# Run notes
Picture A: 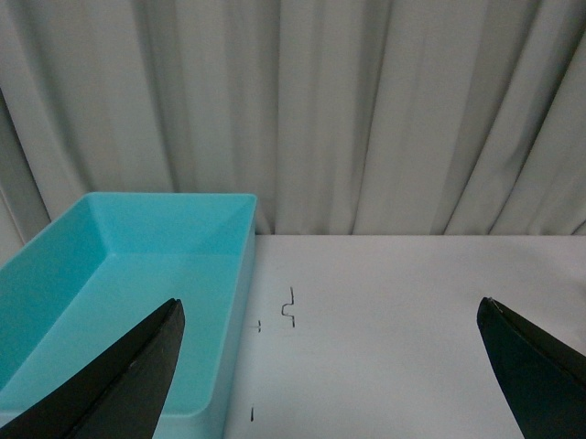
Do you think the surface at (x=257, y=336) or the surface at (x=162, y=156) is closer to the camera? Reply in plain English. Of the surface at (x=257, y=336) and the surface at (x=162, y=156), the camera is closer to the surface at (x=257, y=336).
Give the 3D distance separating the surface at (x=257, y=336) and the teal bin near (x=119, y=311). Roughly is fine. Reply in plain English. From the surface at (x=257, y=336) to the teal bin near (x=119, y=311) it is 7 inches.
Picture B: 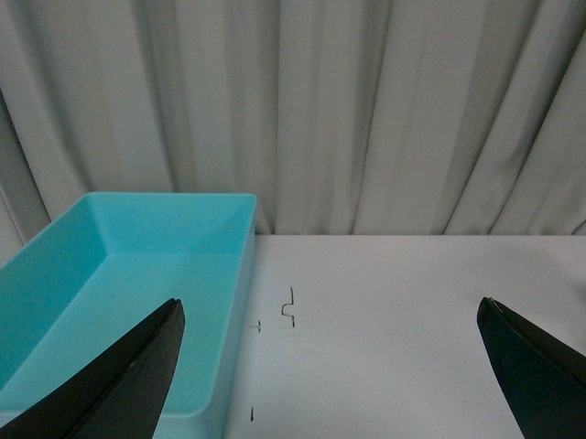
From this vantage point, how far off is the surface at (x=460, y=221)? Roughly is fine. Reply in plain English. The surface at (x=460, y=221) appears at a camera distance of 24 inches.
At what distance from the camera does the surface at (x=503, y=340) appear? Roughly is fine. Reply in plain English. The range from the camera to the surface at (x=503, y=340) is 4 inches.
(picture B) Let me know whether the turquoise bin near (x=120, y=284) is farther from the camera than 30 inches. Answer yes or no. no
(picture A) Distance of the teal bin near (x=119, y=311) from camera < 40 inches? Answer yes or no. yes
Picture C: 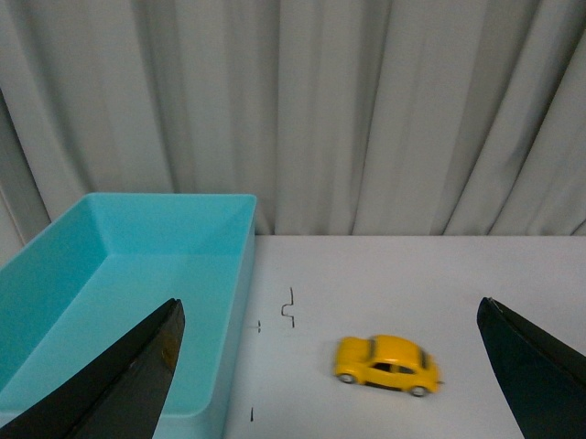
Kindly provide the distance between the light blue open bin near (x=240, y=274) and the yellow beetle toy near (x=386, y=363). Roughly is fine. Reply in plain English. The distance of the light blue open bin near (x=240, y=274) from the yellow beetle toy near (x=386, y=363) is about 7 inches.
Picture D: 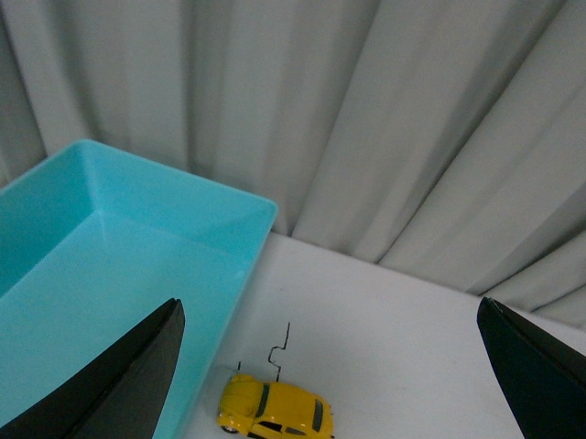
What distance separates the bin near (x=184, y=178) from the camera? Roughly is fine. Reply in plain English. The distance between the lens and the bin near (x=184, y=178) is 16 inches.
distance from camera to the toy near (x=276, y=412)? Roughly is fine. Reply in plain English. The toy near (x=276, y=412) sits 12 inches from the camera.
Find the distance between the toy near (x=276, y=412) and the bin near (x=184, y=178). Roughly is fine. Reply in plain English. Between the toy near (x=276, y=412) and the bin near (x=184, y=178), the distance is 10 inches.
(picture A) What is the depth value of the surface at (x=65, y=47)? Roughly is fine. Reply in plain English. The range from the camera to the surface at (x=65, y=47) is 17 inches.
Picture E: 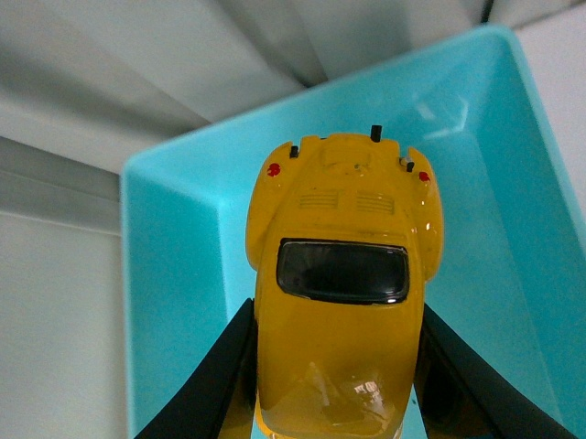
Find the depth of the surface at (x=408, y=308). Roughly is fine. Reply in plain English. From where the picture was taken, the surface at (x=408, y=308) is about 3 inches away.
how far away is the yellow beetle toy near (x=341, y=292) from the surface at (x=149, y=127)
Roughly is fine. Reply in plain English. From the surface at (x=149, y=127) to the yellow beetle toy near (x=341, y=292) it is 10 inches.
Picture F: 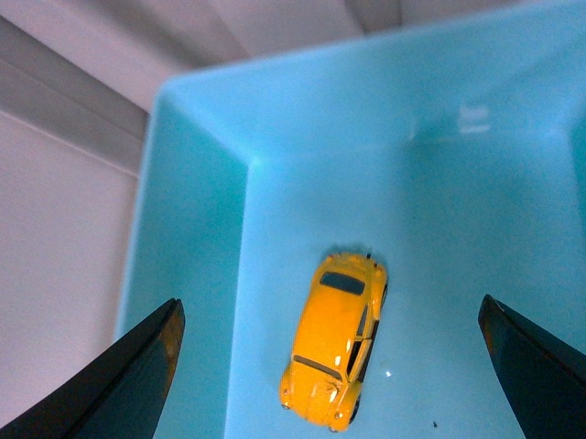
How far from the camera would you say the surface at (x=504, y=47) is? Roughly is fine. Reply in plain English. The camera is separated from the surface at (x=504, y=47) by 7 inches.
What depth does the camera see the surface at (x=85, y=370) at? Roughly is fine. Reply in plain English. The depth of the surface at (x=85, y=370) is 3 inches.
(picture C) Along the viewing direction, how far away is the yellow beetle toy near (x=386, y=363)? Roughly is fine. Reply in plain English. The yellow beetle toy near (x=386, y=363) appears at a camera distance of 14 inches.
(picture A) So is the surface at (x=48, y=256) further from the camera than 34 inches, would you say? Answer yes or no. no
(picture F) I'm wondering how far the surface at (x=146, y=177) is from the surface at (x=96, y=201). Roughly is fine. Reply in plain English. The actual distance between the surface at (x=96, y=201) and the surface at (x=146, y=177) is close to 6 inches.
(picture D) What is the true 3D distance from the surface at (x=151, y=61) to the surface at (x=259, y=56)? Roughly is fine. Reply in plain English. Between the surface at (x=151, y=61) and the surface at (x=259, y=56), the distance is 4 inches.
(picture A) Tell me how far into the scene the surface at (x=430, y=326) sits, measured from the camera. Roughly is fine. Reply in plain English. The estimated depth of the surface at (x=430, y=326) from the camera is 17 inches.
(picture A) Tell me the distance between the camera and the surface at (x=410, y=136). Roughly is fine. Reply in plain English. The camera is separated from the surface at (x=410, y=136) by 20 inches.
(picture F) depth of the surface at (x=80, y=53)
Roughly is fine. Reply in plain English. From the lens, the surface at (x=80, y=53) is about 10 inches away.
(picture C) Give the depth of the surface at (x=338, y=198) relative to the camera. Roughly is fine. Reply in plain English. The picture puts the surface at (x=338, y=198) at a depth of 22 inches.
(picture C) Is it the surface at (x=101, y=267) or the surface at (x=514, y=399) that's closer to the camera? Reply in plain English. Depth-wise, of the surface at (x=101, y=267) and the surface at (x=514, y=399), the nearer is the surface at (x=514, y=399).
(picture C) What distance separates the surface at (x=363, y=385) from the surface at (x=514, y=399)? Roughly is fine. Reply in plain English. Taking depth into account, the surface at (x=363, y=385) and the surface at (x=514, y=399) are 12 inches apart.
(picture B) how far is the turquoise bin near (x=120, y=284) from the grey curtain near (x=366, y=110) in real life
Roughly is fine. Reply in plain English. The grey curtain near (x=366, y=110) and the turquoise bin near (x=120, y=284) sit about 16 inches from each other.
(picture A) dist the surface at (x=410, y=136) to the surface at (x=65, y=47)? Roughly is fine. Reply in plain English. The vector from the surface at (x=410, y=136) to the surface at (x=65, y=47) has a length of 18 inches.
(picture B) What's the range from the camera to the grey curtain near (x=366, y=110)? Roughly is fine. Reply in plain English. Measured from the camera, the grey curtain near (x=366, y=110) is 20 inches away.
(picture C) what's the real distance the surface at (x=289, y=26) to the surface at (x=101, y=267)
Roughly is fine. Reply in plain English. The distance from the surface at (x=289, y=26) to the surface at (x=101, y=267) is 16 inches.
